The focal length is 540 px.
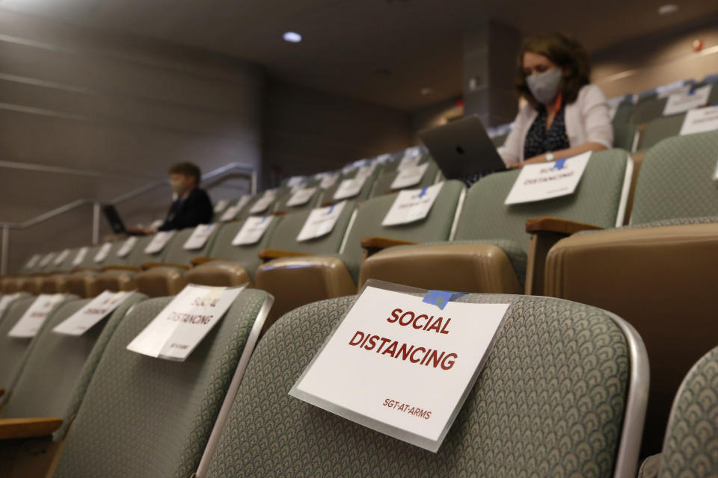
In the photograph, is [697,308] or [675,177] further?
[675,177]

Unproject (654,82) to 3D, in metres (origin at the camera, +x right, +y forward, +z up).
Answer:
(3.01, 5.49, 1.60)

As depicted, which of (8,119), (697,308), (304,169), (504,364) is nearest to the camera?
(504,364)

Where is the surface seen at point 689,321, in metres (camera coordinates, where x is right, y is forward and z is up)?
(0.34, 0.56, -0.09)

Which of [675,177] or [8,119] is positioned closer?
[675,177]

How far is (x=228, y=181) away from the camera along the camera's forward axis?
625 centimetres

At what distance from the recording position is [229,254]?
7.79 feet

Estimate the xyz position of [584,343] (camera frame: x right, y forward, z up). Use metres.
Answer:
(0.13, 0.31, -0.06)

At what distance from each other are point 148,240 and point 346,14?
3117 millimetres

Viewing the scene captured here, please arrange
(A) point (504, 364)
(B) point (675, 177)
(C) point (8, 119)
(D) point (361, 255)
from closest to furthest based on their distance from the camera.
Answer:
(A) point (504, 364), (B) point (675, 177), (D) point (361, 255), (C) point (8, 119)

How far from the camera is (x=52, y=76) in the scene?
524cm

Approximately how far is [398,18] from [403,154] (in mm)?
1447

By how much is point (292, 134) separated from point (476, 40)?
2.75 meters

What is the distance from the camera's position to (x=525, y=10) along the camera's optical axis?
197 inches

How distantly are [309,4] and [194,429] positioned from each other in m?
5.02

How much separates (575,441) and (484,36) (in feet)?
17.8

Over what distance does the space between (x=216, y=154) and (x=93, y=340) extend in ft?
17.4

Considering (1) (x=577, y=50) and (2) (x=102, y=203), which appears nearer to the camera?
(1) (x=577, y=50)

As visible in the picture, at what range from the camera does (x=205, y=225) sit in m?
2.70

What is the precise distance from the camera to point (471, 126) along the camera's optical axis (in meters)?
1.69

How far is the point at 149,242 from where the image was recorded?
10.5 ft

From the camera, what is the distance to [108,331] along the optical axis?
910 mm

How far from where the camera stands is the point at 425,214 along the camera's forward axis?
1.53 metres
